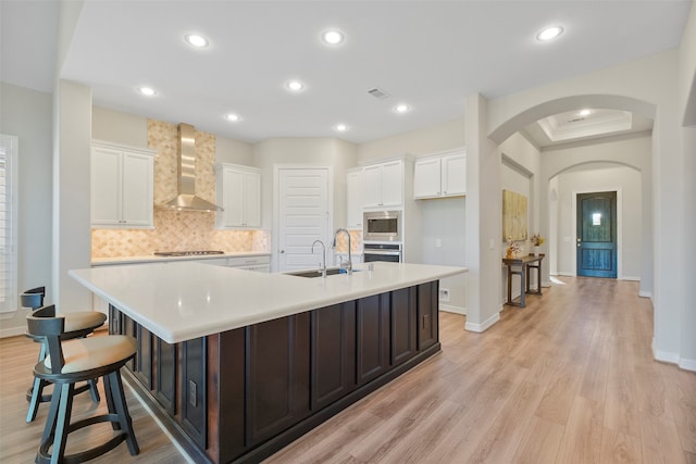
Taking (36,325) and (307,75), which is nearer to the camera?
(36,325)

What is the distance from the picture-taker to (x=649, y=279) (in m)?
6.16

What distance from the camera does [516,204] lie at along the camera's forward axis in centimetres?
597

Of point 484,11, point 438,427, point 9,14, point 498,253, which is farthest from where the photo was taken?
point 498,253

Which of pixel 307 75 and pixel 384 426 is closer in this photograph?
pixel 384 426

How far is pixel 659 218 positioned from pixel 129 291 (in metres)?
4.50

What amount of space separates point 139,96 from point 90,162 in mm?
1038

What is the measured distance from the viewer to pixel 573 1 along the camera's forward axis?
7.87 feet

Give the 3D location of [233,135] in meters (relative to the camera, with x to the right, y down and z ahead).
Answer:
(-2.07, -1.75, 5.77)

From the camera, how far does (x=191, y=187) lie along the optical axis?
17.1 ft

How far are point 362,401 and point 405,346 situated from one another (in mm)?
713

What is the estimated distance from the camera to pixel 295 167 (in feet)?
19.0

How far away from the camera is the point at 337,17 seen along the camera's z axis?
2.58 meters

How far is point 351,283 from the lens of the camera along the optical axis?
7.50 ft

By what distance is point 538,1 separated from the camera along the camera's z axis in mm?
2402

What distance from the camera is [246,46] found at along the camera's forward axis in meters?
2.97

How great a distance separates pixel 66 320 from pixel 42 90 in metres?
3.45

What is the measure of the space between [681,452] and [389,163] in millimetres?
4281

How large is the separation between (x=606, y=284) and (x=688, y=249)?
19.2 feet

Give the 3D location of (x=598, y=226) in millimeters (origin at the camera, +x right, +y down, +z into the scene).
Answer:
(6999, -152, 8914)

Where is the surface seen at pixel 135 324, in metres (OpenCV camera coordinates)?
(-1.71, 0.74, 2.57)

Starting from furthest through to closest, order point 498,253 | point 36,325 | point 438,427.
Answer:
point 498,253
point 438,427
point 36,325

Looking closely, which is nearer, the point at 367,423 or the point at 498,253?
the point at 367,423
